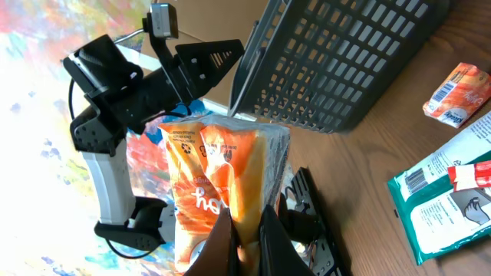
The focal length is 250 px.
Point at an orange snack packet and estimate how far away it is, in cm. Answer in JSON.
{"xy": [462, 93], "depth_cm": 31.8}
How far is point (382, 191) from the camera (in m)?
0.434
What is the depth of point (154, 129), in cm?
106.9
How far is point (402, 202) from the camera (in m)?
0.375
